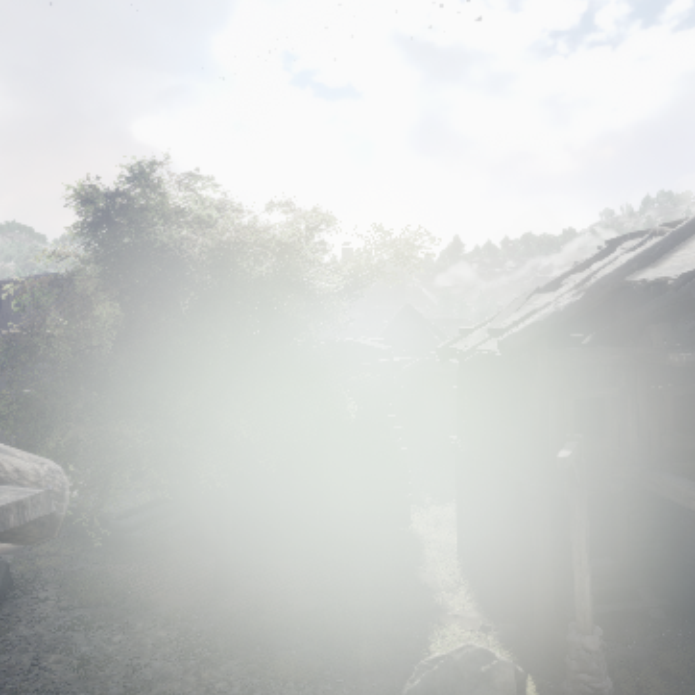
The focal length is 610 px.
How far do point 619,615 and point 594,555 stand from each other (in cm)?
343

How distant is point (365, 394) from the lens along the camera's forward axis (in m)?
20.4

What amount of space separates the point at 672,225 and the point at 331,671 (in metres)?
13.2

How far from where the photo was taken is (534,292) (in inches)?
708

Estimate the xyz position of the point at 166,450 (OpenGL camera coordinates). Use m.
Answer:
(-4.13, -2.29, -14.79)

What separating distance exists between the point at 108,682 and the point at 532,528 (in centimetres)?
910

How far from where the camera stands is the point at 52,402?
43.4 feet

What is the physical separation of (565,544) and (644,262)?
747 centimetres

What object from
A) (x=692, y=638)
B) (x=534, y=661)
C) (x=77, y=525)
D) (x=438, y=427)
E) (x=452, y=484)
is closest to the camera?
(x=534, y=661)

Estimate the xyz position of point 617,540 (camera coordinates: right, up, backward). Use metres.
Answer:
(7.09, -4.95, -16.34)

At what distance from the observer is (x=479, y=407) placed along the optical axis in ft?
56.3

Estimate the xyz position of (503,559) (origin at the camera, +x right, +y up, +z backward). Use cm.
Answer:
(397, -522, -1586)

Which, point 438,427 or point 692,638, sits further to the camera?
point 438,427

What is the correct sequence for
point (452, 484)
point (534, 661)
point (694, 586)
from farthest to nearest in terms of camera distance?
point (452, 484) → point (694, 586) → point (534, 661)

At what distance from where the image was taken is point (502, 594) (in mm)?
15863

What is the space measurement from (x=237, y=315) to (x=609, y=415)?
28.5 feet

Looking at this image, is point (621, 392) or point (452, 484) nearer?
point (621, 392)

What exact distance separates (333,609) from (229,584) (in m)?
3.64

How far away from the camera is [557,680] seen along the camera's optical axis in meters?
12.8

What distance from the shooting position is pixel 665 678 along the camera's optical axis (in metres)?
13.2

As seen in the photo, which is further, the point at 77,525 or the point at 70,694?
the point at 77,525

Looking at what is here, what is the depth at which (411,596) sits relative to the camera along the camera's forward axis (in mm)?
17036

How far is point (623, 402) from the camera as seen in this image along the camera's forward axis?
13.8m
